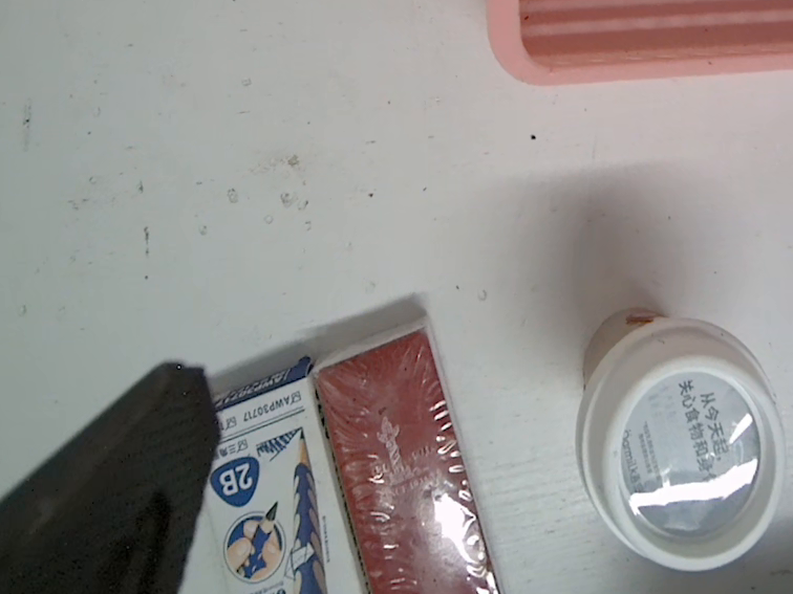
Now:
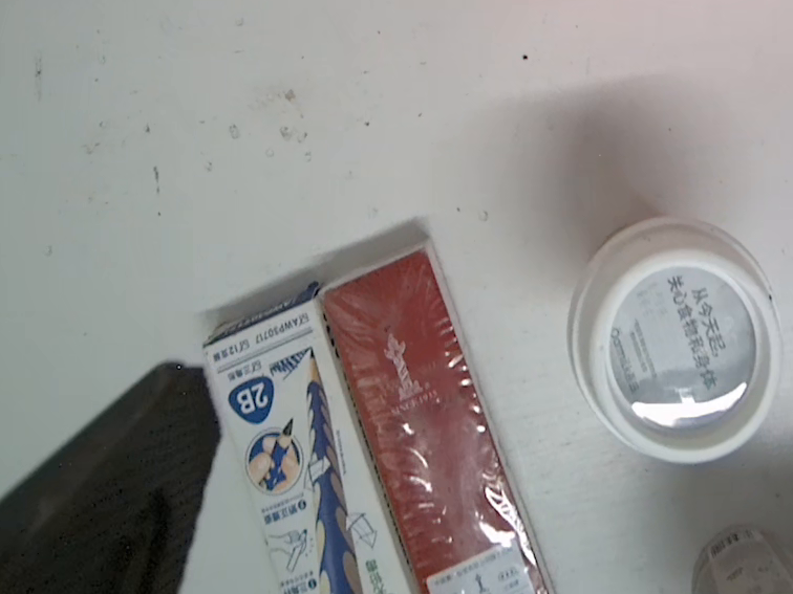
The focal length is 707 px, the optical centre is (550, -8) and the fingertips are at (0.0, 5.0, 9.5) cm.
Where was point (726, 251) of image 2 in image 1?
[733, 356]
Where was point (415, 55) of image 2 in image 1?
[424, 127]
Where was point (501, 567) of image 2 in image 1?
out of view
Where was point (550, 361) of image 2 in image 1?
[540, 447]
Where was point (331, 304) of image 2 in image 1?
[325, 383]
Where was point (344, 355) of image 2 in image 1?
[334, 437]
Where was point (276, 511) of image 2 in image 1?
out of view
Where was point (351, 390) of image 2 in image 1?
[340, 473]
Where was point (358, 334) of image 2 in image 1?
[351, 416]
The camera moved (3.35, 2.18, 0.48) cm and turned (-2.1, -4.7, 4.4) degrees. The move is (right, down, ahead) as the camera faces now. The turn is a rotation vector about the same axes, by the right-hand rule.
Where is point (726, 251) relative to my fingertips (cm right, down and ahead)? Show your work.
Same point in image 1: (733, 356)
Lens distortion: small
Corrected for the turn = (733, 356) rotated by (2.1, 4.7, -4.4) degrees = (819, 316)
Parallax in x = 819 - 726 = 93 px
Pixels from centre = 819 - 550 = 269 px
Depth = (focal length * move right - pixels from centre * move ahead) / parallax = (707 * 3.35 - 269 * 0.48) / 93 = (2368.45 - 129.12) / 93 = 2239.33 / 93 = 24.1 cm
Right of the camera ≈ 6.0 cm
Down from the camera ≈ 8.3 cm
Offset = (right, down, depth) - fingertips = (6.0, 8.3, 24.1) - (0.0, 5.0, 9.5) = (6.0, 3.3, 14.6) cm
If I closed now, would that point be between the fingertips? no
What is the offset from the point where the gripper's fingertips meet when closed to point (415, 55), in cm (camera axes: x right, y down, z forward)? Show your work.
Same point in image 1: (424, 127)
Lens distortion: small
Corrected for the turn = (424, 127) rotated by (2.1, 4.7, -4.4) degrees = (493, 106)
Parallax in x = 493 - 415 = 78 px
Pixels from centre = 493 - 550 = -57 px
Depth = (focal length * move right - pixels from centre * move ahead) / parallax = (707 * 3.35 - (-57) * 0.48) / 78 = (2368.45 - (-27.36)) / 78 = 2395.81 / 78 = 30.7 cm
Right of the camera = (x - centre x) * depth / focal length = (415 - 550) * 30.7 / 707 = -5.9 cm
Down from the camera = (y - centre y) * depth / focal length = (55 - (-8)) * 30.7 / 707 = 2.7 cm
Offset = (right, down, depth) - fingertips = (-5.9, 2.7, 30.7) - (0.0, 5.0, 9.5) = (-5.9, -2.3, 21.2) cm
If I closed now, would that point be between the fingertips? no
